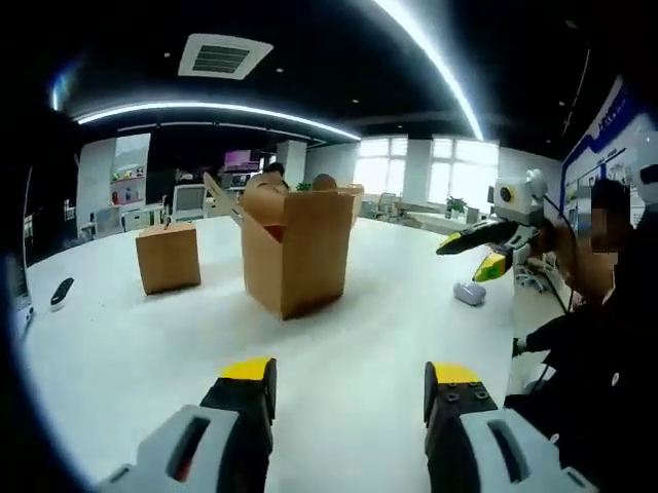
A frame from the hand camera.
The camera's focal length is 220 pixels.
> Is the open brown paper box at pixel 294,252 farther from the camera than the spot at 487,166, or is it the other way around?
the spot at 487,166
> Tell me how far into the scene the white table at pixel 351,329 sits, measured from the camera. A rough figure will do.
214 millimeters
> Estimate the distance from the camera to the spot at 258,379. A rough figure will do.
81 millimeters
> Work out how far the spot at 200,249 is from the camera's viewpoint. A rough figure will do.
422 millimeters
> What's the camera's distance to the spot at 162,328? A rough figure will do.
161 millimeters
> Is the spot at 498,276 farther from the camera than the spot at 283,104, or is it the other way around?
the spot at 283,104
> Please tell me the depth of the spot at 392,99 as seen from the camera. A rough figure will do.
2805 millimeters
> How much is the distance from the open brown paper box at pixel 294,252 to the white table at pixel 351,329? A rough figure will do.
95 millimeters
